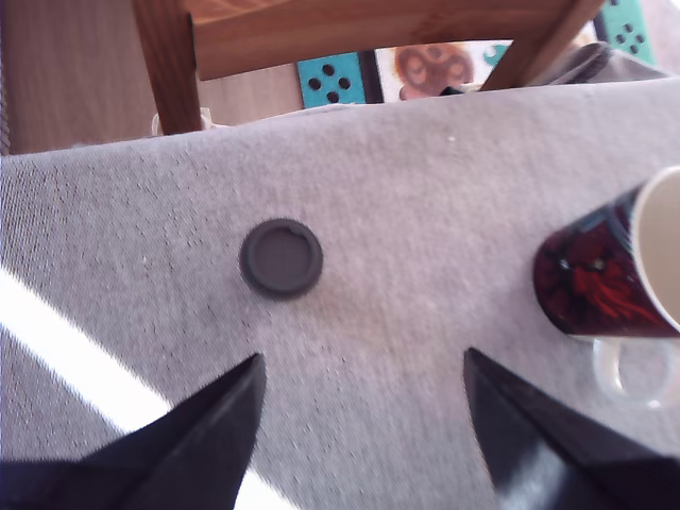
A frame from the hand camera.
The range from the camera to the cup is 21 cm.
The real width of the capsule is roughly 3 cm.
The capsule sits 20 cm from the camera.
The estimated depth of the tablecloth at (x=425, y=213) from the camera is 26 cm.
